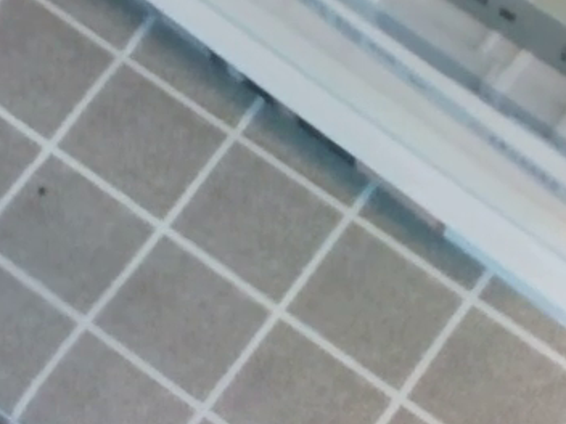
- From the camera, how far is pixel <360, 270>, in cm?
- Around 31.6 centimetres.
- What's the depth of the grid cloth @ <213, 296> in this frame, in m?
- Around 0.318 metres.
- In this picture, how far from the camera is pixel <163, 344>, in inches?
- Around 12.4 inches.
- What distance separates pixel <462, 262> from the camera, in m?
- Around 0.314 metres.
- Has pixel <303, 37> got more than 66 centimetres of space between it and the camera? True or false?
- False.
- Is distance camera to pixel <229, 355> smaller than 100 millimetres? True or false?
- False.
